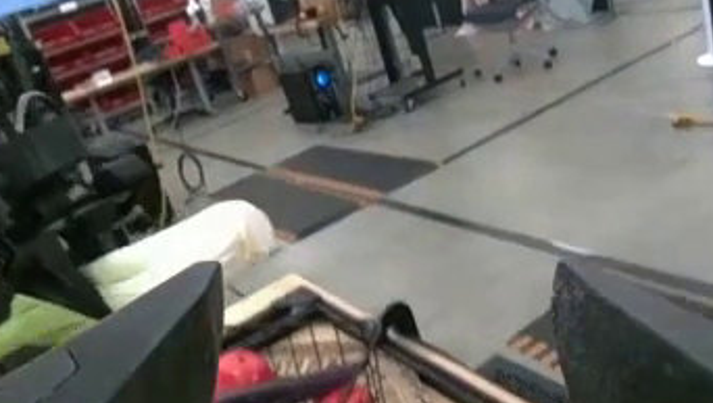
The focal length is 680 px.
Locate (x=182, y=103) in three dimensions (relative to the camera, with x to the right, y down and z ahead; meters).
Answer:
(-1.657, -0.935, 6.349)

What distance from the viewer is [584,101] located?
15.144 feet

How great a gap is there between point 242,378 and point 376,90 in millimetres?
5385

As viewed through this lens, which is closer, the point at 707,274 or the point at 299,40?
the point at 707,274

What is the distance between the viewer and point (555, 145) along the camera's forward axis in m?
4.045

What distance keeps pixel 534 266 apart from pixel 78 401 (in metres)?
2.880

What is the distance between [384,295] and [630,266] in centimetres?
99.2

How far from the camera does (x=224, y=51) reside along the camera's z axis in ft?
19.893

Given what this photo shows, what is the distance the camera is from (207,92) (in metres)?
6.372

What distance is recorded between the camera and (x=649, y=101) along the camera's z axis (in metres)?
4.217

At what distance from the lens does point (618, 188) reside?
3264 mm

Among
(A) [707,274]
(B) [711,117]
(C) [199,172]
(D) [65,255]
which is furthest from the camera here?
(C) [199,172]

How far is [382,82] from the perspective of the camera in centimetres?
604.8

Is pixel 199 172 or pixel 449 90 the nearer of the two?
pixel 199 172

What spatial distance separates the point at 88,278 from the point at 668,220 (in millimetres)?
2802

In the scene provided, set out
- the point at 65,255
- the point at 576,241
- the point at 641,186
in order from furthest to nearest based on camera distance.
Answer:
the point at 641,186 → the point at 576,241 → the point at 65,255

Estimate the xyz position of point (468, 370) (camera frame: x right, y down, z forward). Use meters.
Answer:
(0.125, 0.190, 0.780)

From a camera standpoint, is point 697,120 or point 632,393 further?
point 697,120

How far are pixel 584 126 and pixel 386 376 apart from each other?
366.2 cm

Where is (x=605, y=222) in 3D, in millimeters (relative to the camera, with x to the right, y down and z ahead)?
(1088, 88, 3019)

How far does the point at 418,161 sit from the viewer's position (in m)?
4.480

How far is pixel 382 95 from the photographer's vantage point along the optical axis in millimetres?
5835

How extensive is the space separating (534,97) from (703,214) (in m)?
2.342
